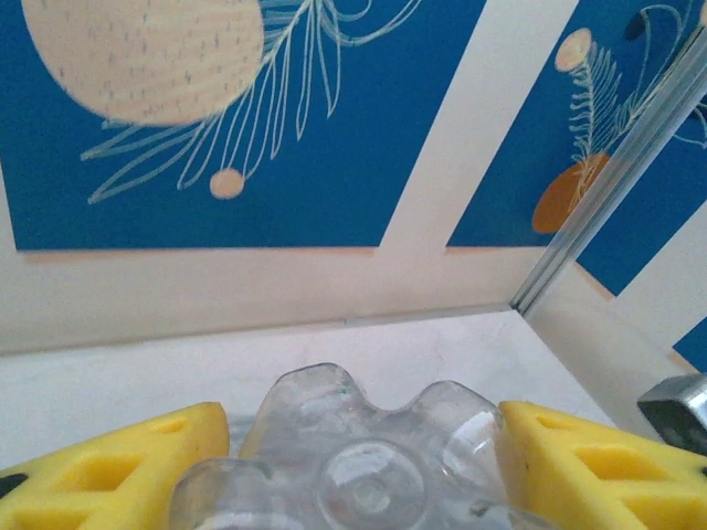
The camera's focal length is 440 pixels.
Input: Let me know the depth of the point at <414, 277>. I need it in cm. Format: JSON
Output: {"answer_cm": 70.6}
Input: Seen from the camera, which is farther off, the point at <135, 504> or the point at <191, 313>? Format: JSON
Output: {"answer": "point at <191, 313>"}
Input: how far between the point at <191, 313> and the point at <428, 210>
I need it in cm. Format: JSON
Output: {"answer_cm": 34.6}
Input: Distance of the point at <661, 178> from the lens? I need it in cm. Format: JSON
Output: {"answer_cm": 67.6}
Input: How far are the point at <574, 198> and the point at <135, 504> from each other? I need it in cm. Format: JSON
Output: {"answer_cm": 81.0}
